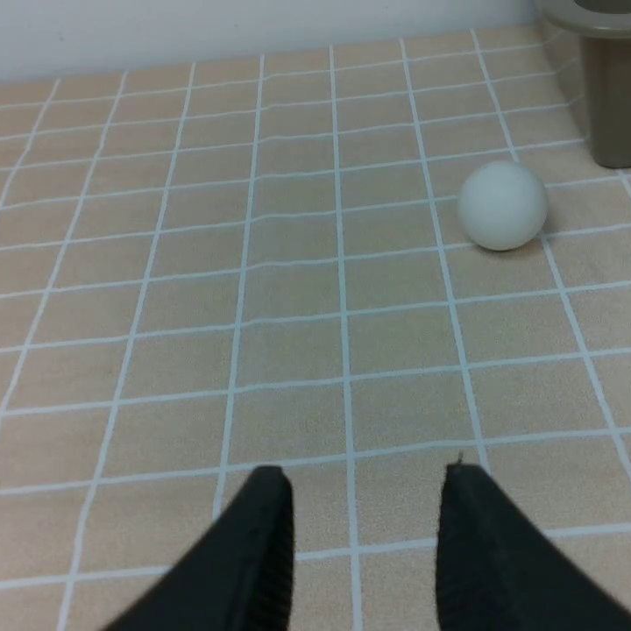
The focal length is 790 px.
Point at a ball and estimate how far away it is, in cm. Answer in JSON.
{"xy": [501, 205], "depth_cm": 34.9}
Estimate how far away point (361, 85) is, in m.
0.51
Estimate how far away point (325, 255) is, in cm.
38.3
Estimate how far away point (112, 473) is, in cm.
30.1
